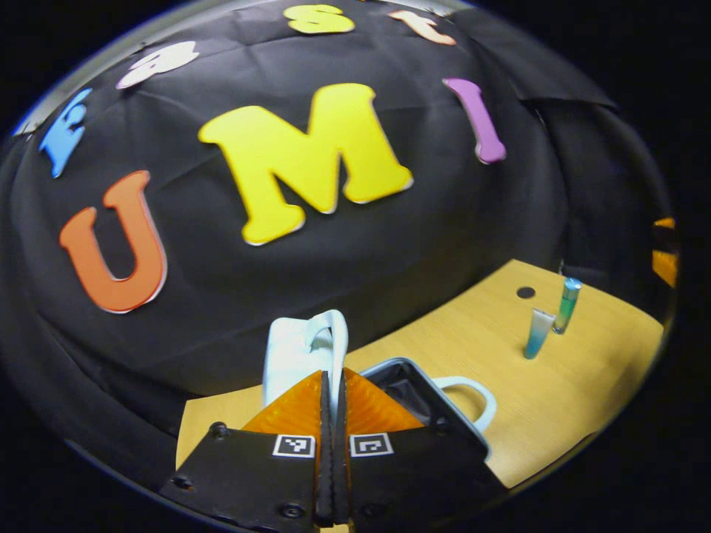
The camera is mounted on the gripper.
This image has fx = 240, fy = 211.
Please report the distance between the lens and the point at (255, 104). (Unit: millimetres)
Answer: approximately 358mm
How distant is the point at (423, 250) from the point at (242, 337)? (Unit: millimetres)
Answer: approximately 490mm
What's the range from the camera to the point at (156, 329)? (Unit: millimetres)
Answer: approximately 394mm
